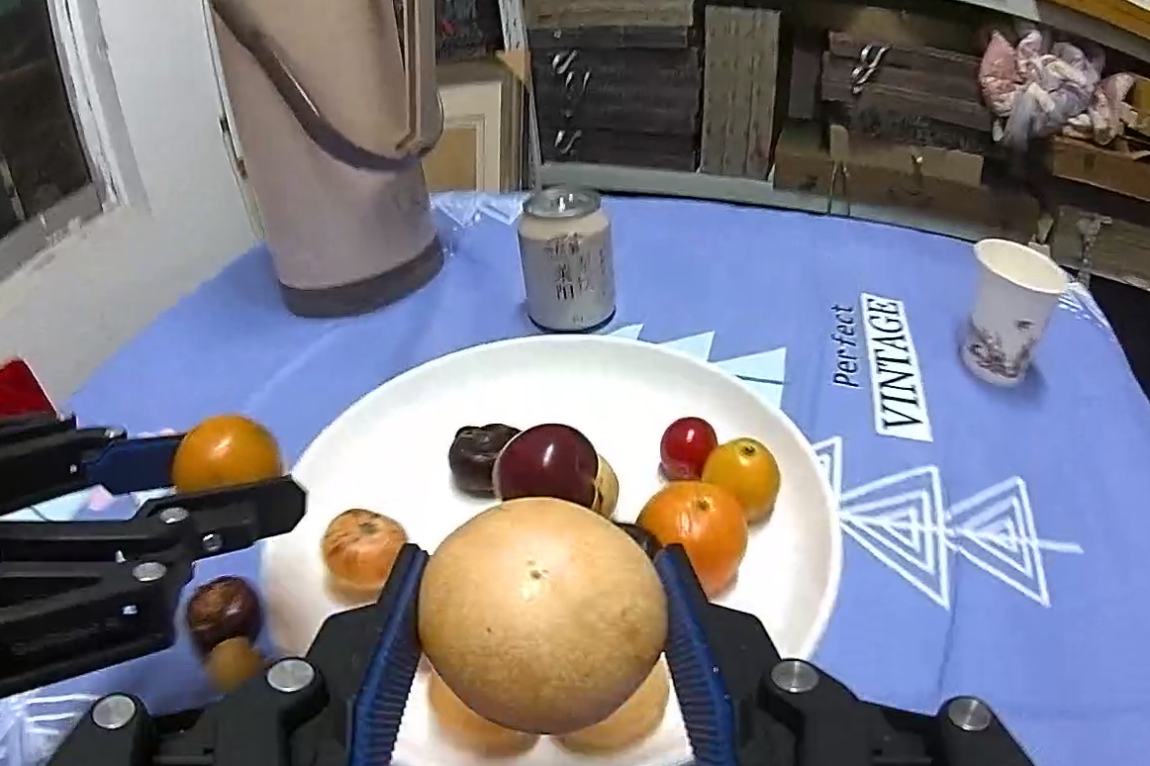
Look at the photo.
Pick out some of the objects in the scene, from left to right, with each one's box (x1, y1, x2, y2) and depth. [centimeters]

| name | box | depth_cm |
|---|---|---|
| brown chestnut | [186, 576, 261, 654] | 24.7 |
| brown chestnut | [448, 424, 519, 497] | 29.9 |
| beverage can | [518, 188, 616, 332] | 38.6 |
| red cherry tomato | [660, 417, 718, 481] | 28.7 |
| white paper cup | [961, 239, 1067, 386] | 28.6 |

